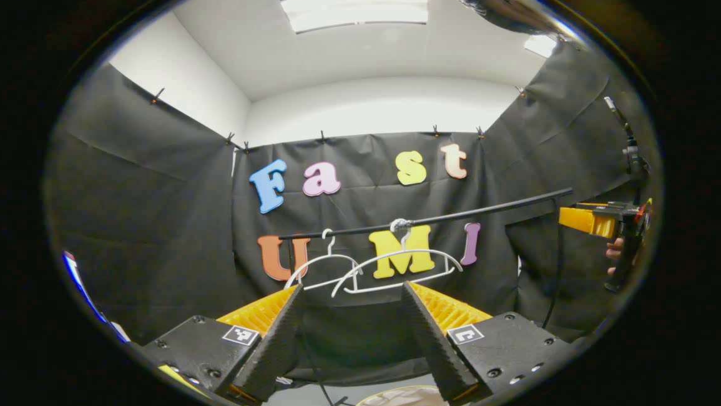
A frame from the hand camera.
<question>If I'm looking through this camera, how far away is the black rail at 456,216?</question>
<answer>about 42.3 centimeters</answer>
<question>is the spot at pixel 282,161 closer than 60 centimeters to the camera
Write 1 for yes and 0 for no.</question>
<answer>0</answer>
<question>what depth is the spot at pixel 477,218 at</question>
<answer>about 98.2 centimeters</answer>
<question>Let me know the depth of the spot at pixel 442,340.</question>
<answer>about 6.7 centimeters</answer>
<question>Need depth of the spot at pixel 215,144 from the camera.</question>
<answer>about 99.5 centimeters</answer>
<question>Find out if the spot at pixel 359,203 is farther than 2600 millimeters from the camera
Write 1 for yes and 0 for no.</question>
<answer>0</answer>
